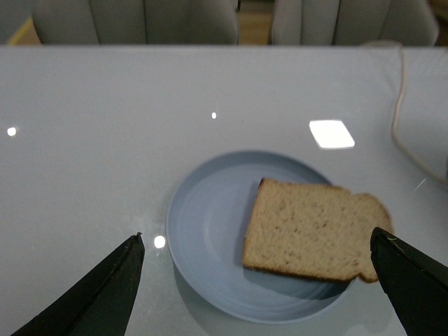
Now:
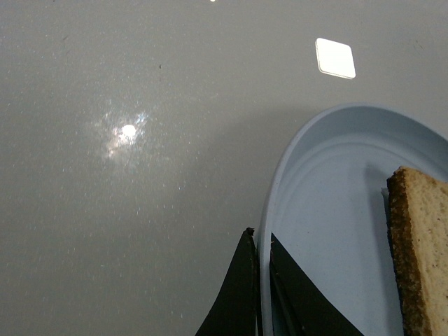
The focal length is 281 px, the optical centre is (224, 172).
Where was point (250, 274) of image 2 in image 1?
on the gripper
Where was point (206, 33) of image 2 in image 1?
[173, 164]
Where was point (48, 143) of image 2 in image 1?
[107, 228]
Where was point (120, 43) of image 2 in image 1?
[133, 179]
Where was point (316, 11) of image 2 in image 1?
[233, 136]
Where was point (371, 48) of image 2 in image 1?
[267, 146]
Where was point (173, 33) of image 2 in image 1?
[157, 168]
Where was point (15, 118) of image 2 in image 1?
[93, 221]
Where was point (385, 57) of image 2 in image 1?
[276, 149]
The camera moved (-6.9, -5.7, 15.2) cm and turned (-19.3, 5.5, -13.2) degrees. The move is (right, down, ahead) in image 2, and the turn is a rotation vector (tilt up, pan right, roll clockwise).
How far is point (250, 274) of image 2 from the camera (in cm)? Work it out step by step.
In image 1: it moves with the camera, so can't triangulate
Depth ≈ 7.5 cm
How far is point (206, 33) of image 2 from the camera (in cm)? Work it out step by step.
In image 1: (173, 164)
Lens distortion: small
Without the rotation = (173, 164) rotated by (19.3, -5.5, 13.2) degrees = (155, 47)
Shift in x = 155 - 206 = -51 px
Pixels from centre = 155 - 224 = -69 px
Depth = (focal length × move right - pixels from centre × move ahead) / shift = (281 × (-6.9) - (-69) × 15.2) / (-51) = (-1938.9 - (-1048.8)) / (-51) = -890.1 / (-51) = 17.5 cm
